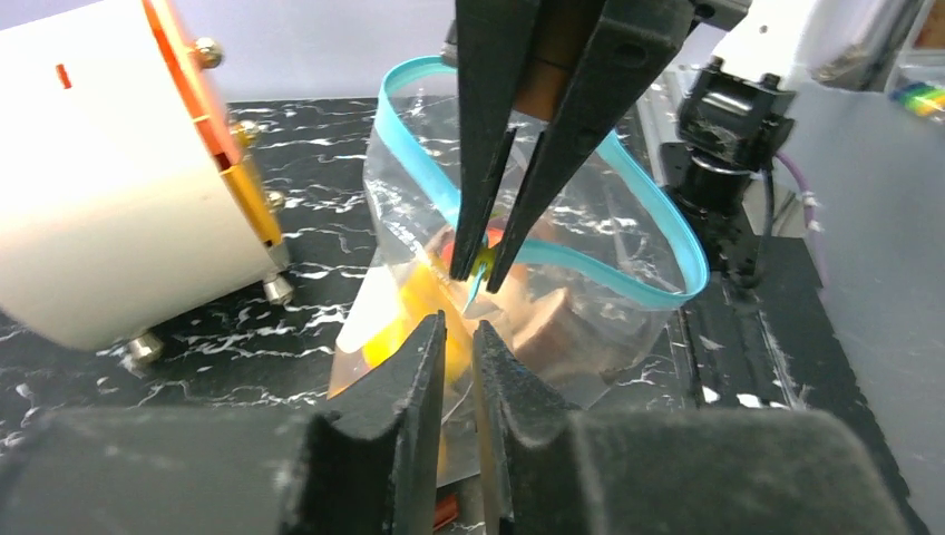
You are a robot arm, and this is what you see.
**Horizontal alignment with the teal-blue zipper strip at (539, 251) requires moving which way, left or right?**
right

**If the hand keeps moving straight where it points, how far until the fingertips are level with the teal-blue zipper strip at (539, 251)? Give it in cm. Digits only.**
5.8

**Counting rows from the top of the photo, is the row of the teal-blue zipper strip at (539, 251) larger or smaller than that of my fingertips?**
smaller

